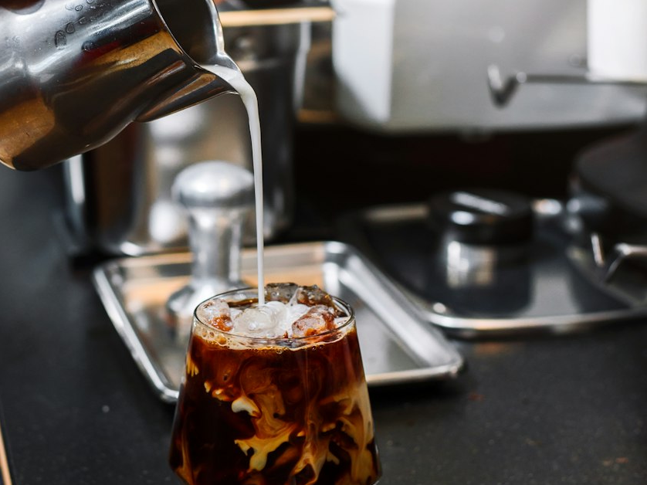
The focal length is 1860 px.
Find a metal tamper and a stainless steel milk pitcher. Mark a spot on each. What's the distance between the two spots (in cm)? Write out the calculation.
Metal tamper: pixel (211, 230), depth ≈ 94.7 cm
Stainless steel milk pitcher: pixel (84, 49), depth ≈ 78.2 cm
Gap across the image ≈ 10.0 cm
Depth gap = 94.7 - 78.2 = 16.5 cm
Distance = √(gap across the image² + depth gap²) = √(10.0² + 16.5²) = 19.3 cm
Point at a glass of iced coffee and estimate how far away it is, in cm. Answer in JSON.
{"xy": [275, 417], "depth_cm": 72.6}
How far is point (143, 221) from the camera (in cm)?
104.2
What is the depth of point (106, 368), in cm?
91.4
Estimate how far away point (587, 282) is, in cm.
101.3
